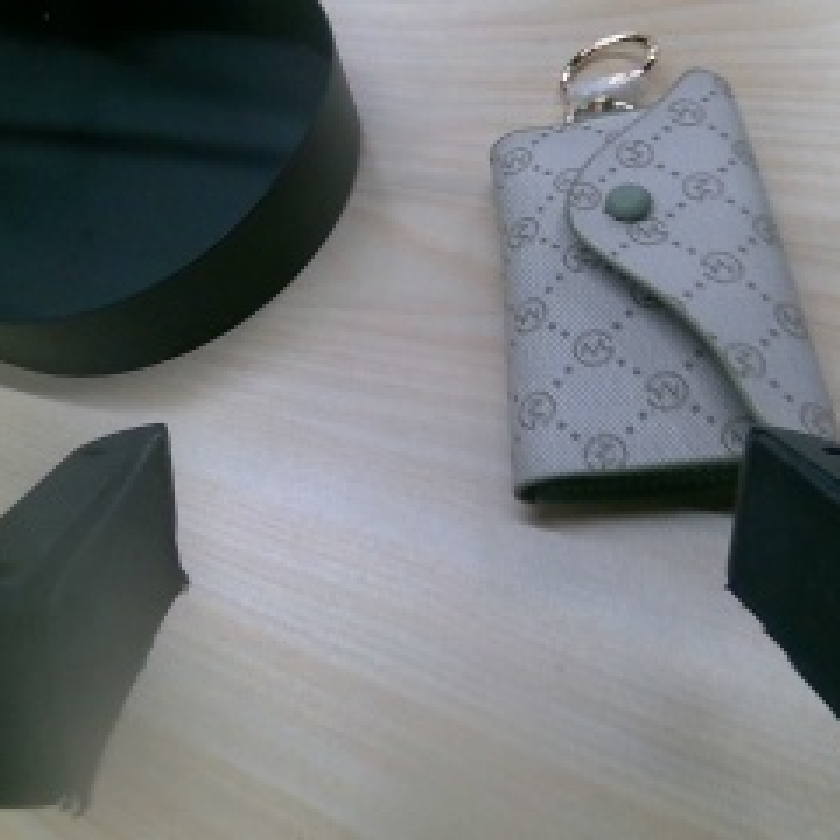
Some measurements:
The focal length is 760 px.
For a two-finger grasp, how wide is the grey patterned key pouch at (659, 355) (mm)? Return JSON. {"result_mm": 60}
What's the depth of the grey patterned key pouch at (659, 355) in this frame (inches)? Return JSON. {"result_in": 6.4}
